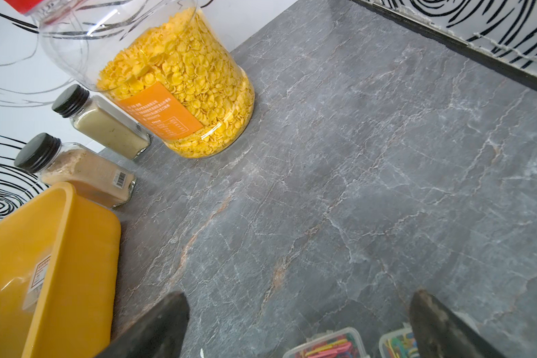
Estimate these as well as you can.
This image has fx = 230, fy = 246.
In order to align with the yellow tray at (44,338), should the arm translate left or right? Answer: Left.
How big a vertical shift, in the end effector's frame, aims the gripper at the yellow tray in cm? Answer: Down by 8.9 cm.
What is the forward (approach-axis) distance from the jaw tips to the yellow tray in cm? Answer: Approximately 3.5 cm.
